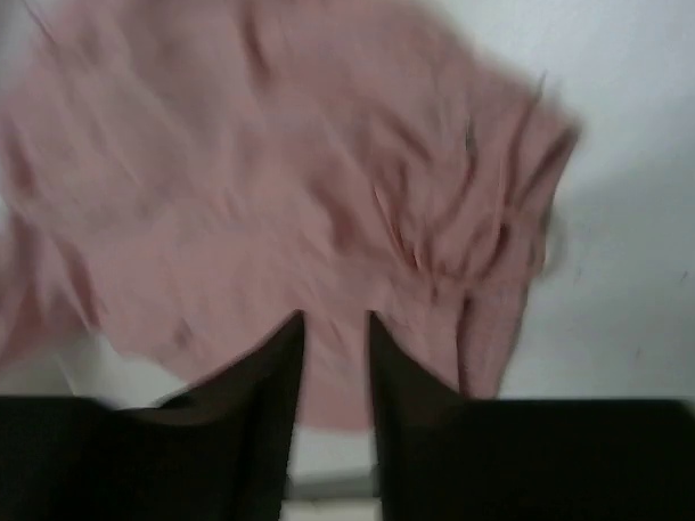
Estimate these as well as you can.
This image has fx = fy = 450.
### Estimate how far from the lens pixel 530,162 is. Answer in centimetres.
~26.1 cm

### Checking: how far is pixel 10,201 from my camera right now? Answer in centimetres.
~70.1 cm

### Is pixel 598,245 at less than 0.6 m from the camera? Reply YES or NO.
YES

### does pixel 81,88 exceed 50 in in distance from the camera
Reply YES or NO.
NO

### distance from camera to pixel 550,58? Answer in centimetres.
~24.1 cm

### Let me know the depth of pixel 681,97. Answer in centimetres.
~21.3 cm

